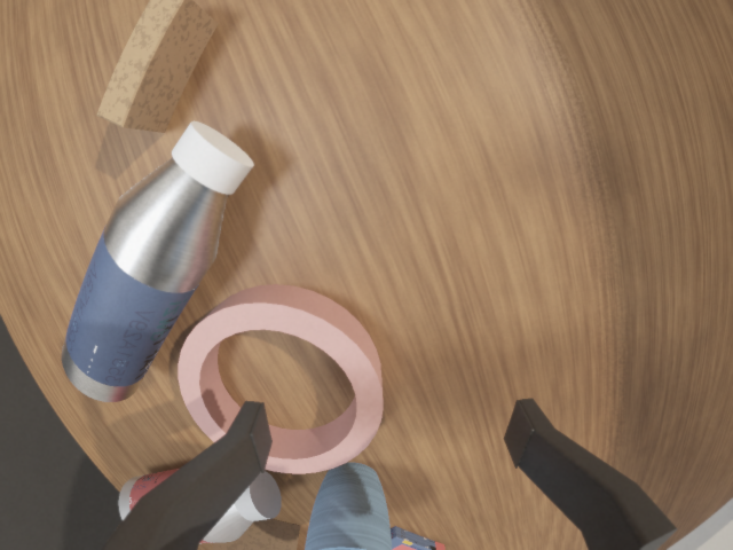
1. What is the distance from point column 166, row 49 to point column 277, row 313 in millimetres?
118
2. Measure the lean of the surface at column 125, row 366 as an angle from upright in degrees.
42
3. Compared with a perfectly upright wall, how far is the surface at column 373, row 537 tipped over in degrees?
1
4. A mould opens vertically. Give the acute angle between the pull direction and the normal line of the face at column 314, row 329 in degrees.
0
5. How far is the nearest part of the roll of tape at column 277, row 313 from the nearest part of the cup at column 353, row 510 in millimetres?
16
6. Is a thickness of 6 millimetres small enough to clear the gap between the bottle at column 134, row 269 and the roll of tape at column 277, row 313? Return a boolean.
true
